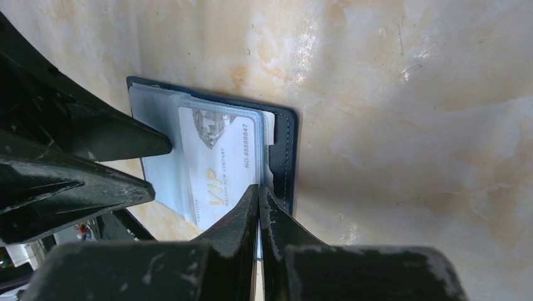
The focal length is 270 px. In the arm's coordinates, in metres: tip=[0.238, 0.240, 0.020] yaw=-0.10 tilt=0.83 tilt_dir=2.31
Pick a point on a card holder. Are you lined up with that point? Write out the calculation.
Card holder: at (282, 150)
Spot straight below the gripper: (268, 184)
Offset right in the picture ≈ 0.012 m
Offset up in the picture ≈ 0.025 m
Picture right, in the arm's axes = (cos(yaw), sin(yaw)) = (cos(-0.10), sin(-0.10)) = (0.995, -0.100)
Picture up, in the arm's axes = (-sin(yaw), cos(yaw)) = (0.100, 0.995)
Move = offset right × picture right + offset up × picture up = 0.012 × (0.995, -0.100) + 0.025 × (0.100, 0.995) = (0.014, 0.024) m
Goal = tip + move = (0.238, 0.240) + (0.014, 0.024) = (0.252, 0.264) m
Distance to move = √(0.014² + 0.024²) = 0.028 m
Lined up (within 0.02 m)? 0.028 ≥ 0.02, so no
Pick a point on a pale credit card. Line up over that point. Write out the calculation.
Pale credit card: at (217, 132)
Spot straight below the gripper: (268, 184)
Offset right in the picture ≈ -0.029 m
Offset up in the picture ≈ 0.028 m
Picture right, in the arm's axes = (cos(yaw), sin(yaw)) = (cos(-0.10), sin(-0.10)) = (0.995, -0.100)
Picture up, in the arm's axes = (-sin(yaw), cos(yaw)) = (0.100, 0.995)
Move = offset right × picture right + offset up × picture up = -0.029 × (0.995, -0.100) + 0.028 × (0.100, 0.995) = (-0.026, 0.031) m
Goal = tip + move = (0.238, 0.240) + (-0.026, 0.031) = (0.212, 0.271) m
Distance to move = √((-0.026)² + 0.031²) = 0.040 m
Lined up to begin with (within 0.02 m)? 0.040 ≥ 0.02, so no
